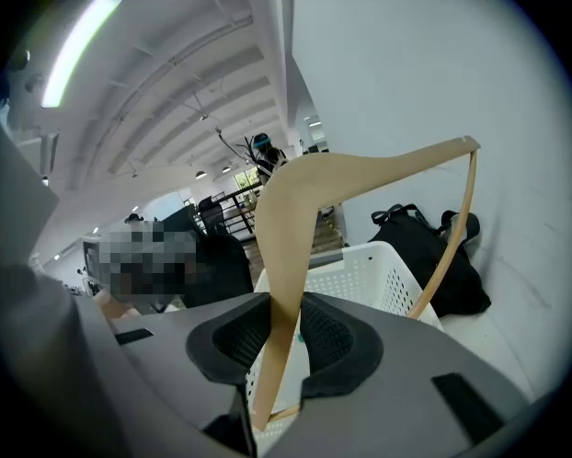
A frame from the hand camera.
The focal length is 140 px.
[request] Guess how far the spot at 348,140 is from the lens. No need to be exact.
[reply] 70 centimetres
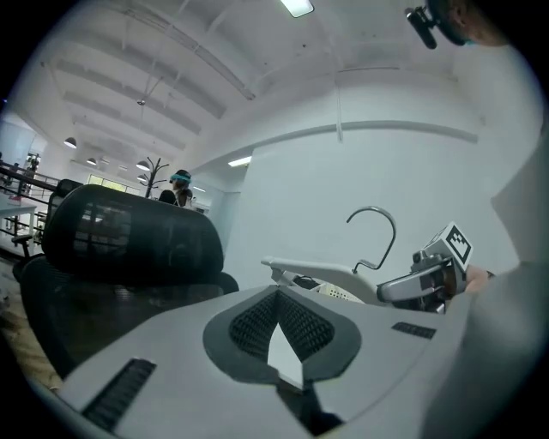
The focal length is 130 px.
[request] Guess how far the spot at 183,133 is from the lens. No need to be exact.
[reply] 321 centimetres
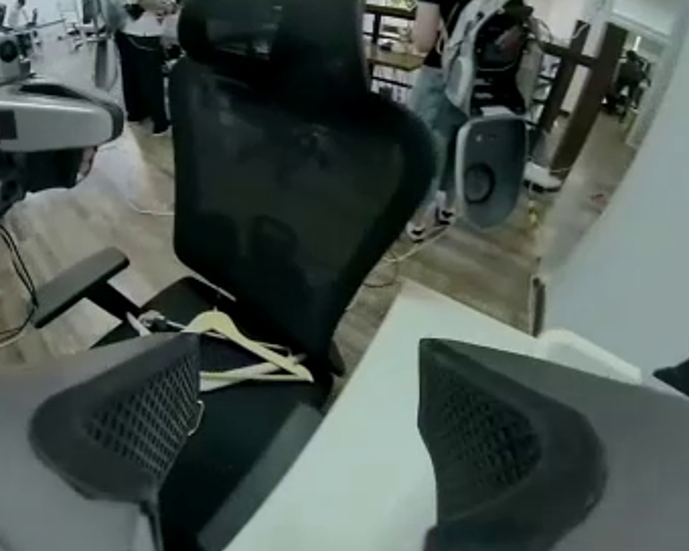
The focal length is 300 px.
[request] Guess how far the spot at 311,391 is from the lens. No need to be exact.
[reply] 64 centimetres
